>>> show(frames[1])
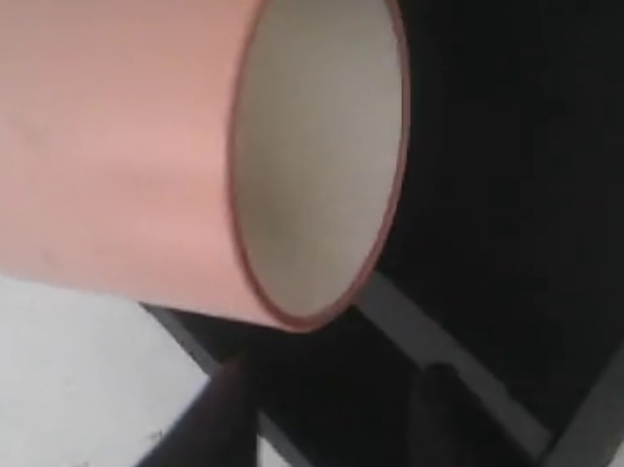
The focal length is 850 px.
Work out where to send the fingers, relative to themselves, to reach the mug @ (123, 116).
left: 1.6in, up: 1.2in and forward: 2.1in
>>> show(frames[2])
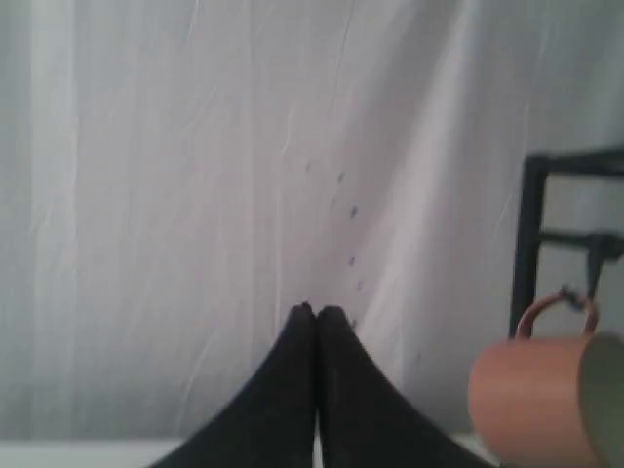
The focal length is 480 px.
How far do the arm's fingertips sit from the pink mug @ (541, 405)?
10.1in
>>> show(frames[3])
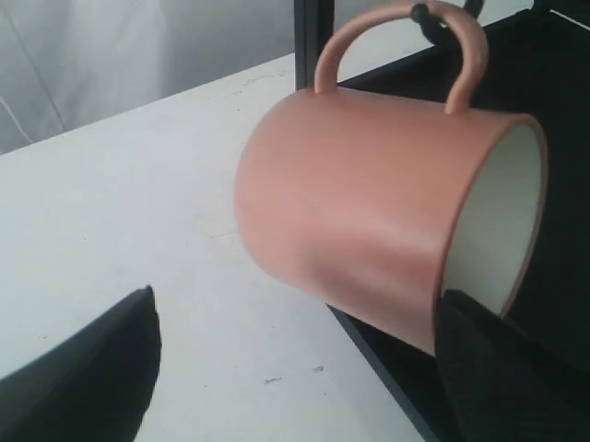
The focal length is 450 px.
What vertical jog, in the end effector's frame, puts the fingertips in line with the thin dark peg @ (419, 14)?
up: 3.0in
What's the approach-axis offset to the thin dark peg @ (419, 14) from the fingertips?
2.1in
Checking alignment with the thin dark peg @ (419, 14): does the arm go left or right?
right
